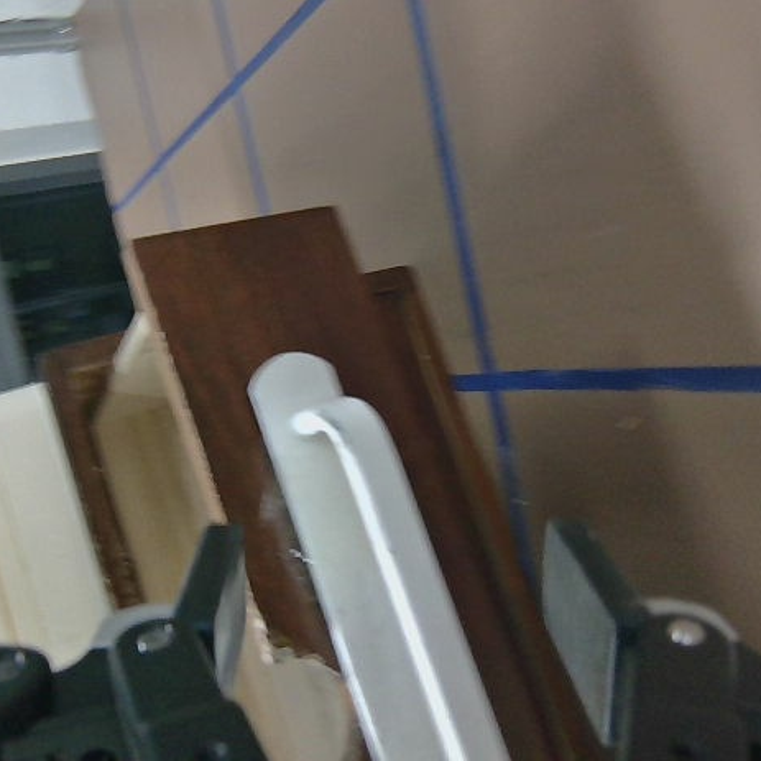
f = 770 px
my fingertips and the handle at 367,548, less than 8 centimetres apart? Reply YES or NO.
YES
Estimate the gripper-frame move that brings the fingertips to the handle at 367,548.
0.5 centimetres left, then 2.5 centimetres down, then 5.4 centimetres forward
